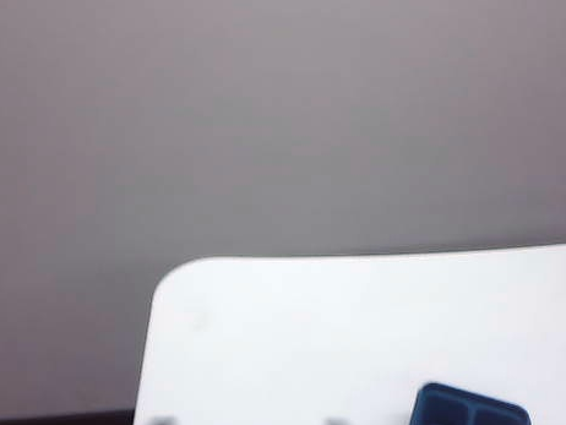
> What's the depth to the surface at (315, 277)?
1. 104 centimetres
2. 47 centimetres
2
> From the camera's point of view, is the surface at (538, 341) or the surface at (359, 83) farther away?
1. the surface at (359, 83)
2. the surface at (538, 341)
1
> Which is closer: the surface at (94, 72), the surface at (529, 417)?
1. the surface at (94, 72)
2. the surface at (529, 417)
2
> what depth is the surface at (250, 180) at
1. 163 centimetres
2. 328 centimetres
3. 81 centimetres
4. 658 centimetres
3
